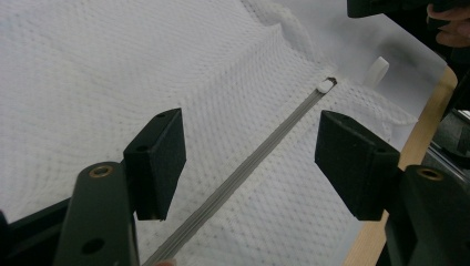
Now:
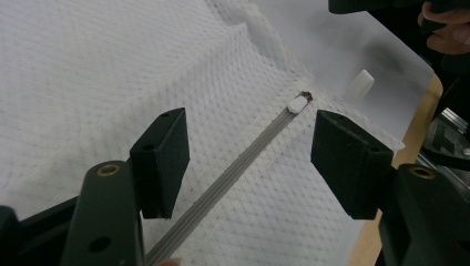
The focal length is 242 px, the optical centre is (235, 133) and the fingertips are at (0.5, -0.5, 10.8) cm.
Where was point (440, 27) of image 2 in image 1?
[445, 23]
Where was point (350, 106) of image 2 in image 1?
[369, 89]
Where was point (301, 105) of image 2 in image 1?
[328, 86]
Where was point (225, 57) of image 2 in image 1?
[263, 51]
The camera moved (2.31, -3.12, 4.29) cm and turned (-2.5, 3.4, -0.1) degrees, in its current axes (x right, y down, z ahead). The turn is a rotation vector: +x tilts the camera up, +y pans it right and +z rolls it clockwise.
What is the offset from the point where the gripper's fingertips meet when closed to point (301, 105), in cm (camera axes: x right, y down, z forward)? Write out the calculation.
In image 1: (328, 86)
Lens distortion: small
Corrected for the turn = (328, 86) rotated by (2.5, -3.4, 0.1) degrees = (313, 76)
Shift in y = 76 − 105 = -29 px
Pixels from centre = 76 − 133 = -57 px
Depth = (focal length × move down − pixels from centre × move ahead) ÷ shift = (242 × (-3.12) − (-57) × 4.29) ÷ (-29) = (-755.04 − (-244.53)) ÷ (-29) = -510.51 ÷ (-29) = 17.6 cm
Right of the camera = (x − centre x) × depth ÷ focal length = (301 − 235) × 17.6 ÷ 242 = 4.8 cm
Down from the camera = (y − centre y) × depth ÷ focal length = (105 − 133) × 17.6 ÷ 242 = -2.0 cm
Offset = (right, down, depth) − fingertips = (4.8, -2.0, 17.6) − (0.5, -0.5, 10.8) = (4.3, -1.5, 6.8) cm
Would closing now pinch that exact spot? no
